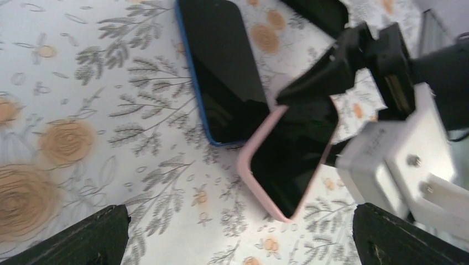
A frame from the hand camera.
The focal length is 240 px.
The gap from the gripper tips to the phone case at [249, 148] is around 9.8 cm.
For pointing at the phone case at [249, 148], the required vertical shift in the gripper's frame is down.
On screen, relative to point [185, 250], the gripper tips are higher.
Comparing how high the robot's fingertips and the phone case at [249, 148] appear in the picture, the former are lower.
